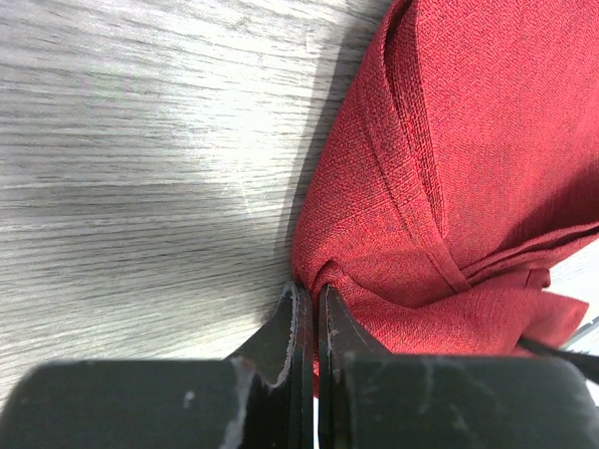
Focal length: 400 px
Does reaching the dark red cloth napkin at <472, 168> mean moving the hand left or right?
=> right
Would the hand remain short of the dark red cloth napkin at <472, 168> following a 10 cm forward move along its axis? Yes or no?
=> no
